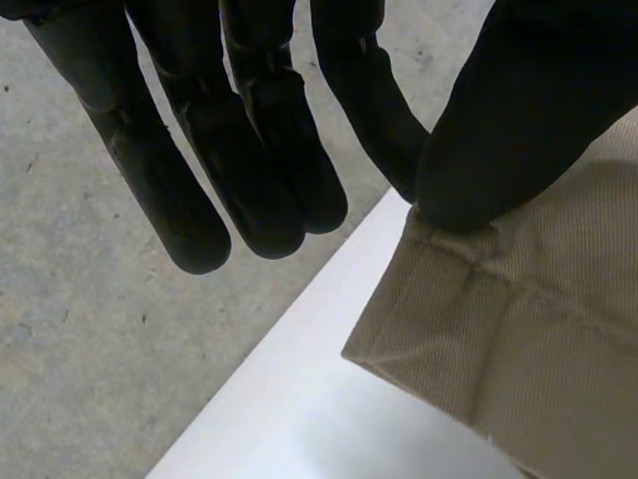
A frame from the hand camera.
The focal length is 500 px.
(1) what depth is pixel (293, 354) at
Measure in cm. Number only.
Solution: 41.0
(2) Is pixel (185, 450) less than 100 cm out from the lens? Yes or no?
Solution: Yes.
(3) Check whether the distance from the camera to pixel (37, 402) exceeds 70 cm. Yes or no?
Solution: No.
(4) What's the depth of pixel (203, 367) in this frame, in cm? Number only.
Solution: 47.6
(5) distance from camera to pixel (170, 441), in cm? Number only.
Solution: 46.0
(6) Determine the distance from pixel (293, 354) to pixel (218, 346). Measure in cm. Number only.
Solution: 10.6
